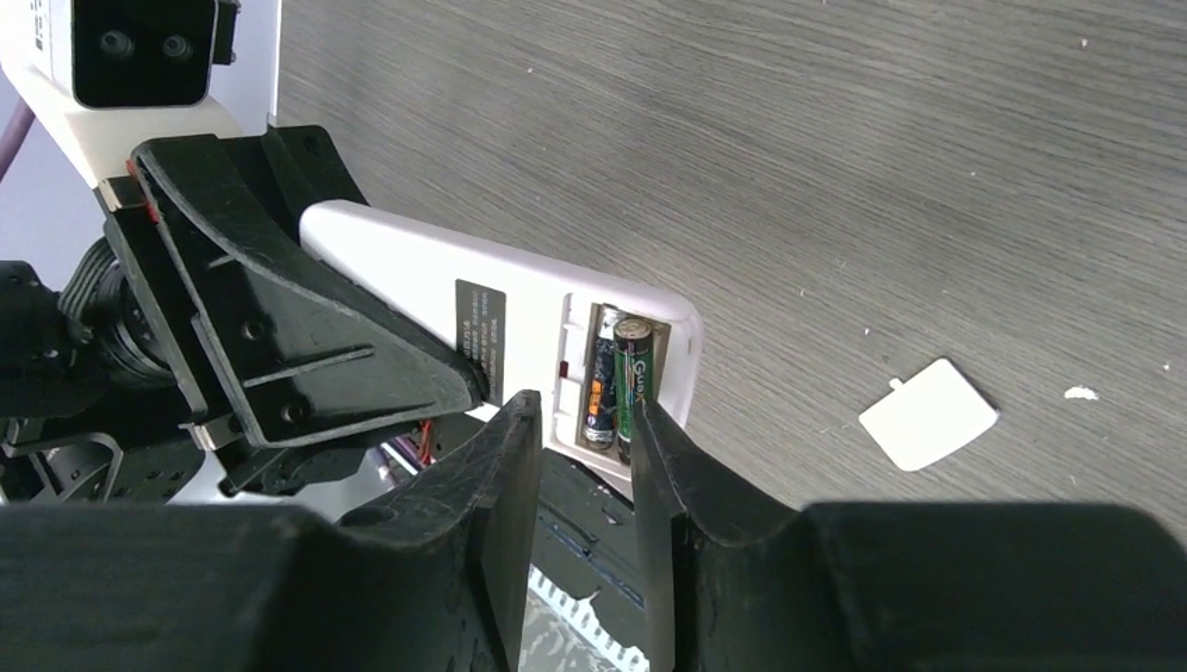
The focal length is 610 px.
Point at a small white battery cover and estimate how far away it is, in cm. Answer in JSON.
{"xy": [928, 419], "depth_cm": 27.1}
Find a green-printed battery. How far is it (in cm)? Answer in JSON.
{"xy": [631, 329], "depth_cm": 15.2}
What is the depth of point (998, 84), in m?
0.230
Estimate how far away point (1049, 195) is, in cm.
23.0
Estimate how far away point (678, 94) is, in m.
0.307
